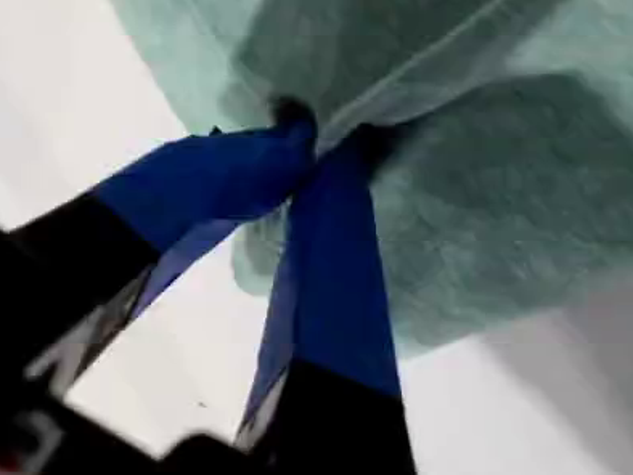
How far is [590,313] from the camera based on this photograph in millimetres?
137

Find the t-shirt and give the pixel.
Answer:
(595, 13)

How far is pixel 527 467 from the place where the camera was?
6.47 inches

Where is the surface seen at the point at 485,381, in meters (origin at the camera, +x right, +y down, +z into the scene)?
(0.034, 0.028, 0.160)

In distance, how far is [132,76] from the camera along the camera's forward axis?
182mm

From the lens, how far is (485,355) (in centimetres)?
15.6

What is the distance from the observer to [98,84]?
191mm

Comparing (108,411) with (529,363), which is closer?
(529,363)

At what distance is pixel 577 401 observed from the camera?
14.8 centimetres

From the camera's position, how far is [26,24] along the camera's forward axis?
7.80 inches

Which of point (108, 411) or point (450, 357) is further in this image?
point (108, 411)

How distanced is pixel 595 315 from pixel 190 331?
11.7cm

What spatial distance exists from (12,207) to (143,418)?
8.0 centimetres

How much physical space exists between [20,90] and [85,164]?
29mm

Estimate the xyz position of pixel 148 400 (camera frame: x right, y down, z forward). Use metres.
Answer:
(-0.053, 0.051, 0.251)

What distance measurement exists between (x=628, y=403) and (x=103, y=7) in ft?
0.45

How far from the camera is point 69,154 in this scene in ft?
0.70
